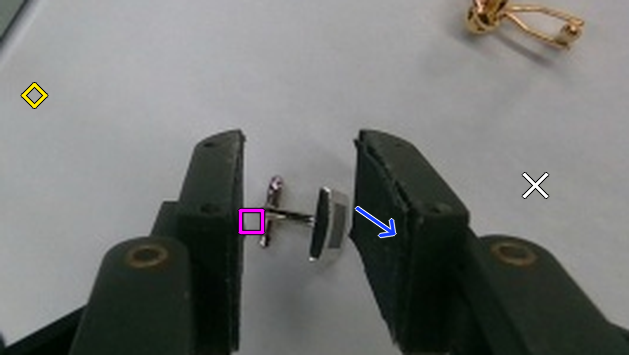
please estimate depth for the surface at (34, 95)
around 13.7 cm
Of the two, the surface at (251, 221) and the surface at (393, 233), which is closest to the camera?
the surface at (393, 233)
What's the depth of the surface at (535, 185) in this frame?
around 12.5 cm
